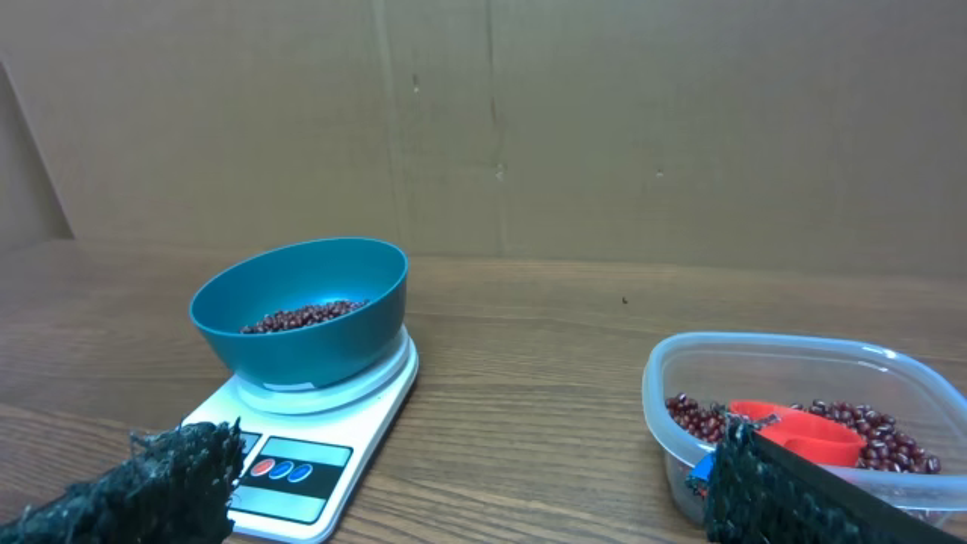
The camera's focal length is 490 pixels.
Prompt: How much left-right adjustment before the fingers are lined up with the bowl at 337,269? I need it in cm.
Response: 13.6 cm left.

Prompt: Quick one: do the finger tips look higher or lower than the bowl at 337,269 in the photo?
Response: Lower.

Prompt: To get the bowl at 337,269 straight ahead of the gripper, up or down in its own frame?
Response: Down.

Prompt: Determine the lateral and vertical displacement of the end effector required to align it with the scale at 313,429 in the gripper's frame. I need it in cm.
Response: 11.8 cm left, 17.5 cm down.

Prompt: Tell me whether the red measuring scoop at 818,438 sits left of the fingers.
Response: No.

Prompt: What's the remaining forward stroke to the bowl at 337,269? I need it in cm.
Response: 34.8 cm.

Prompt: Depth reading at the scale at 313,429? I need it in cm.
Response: 34.5 cm.

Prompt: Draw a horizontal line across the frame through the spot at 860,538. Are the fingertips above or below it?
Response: Above.

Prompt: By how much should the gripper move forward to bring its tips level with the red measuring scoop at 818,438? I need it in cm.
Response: 13.5 cm.

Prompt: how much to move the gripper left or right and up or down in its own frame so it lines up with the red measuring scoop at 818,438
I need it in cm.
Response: 18.6 cm right, 12.5 cm down.

